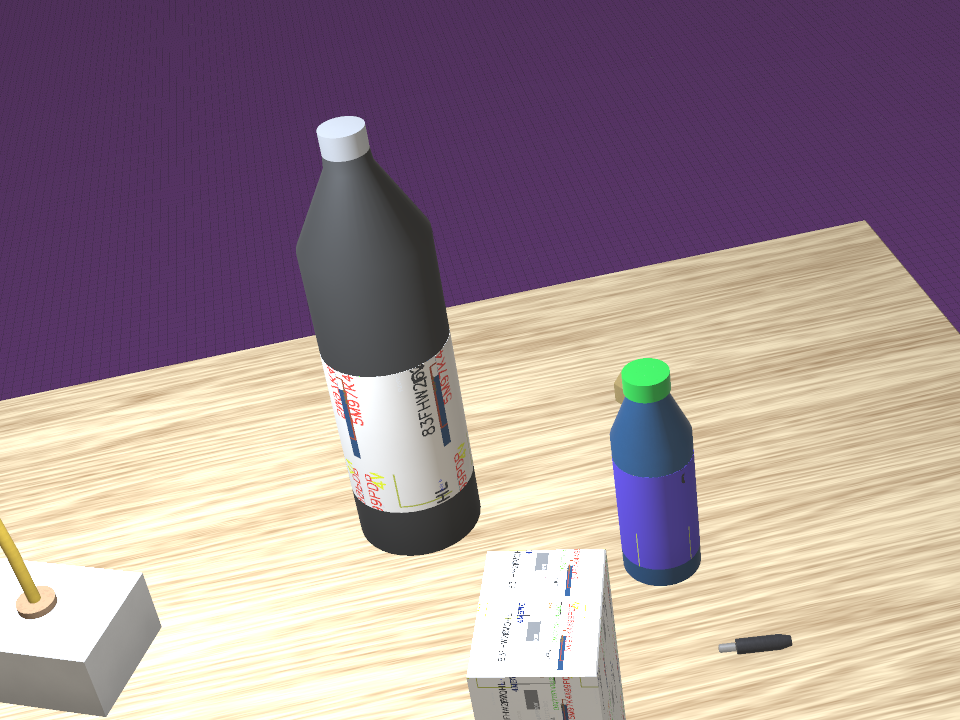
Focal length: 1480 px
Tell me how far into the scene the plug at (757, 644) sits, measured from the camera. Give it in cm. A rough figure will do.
approx. 92 cm
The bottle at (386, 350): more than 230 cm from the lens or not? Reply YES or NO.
NO
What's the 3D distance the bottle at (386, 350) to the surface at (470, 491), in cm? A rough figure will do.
approx. 15 cm
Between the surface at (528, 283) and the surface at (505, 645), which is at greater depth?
the surface at (528, 283)
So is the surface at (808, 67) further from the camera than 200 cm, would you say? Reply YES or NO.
YES
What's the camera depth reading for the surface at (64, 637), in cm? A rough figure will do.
approx. 94 cm
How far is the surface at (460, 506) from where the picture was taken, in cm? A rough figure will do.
approx. 104 cm
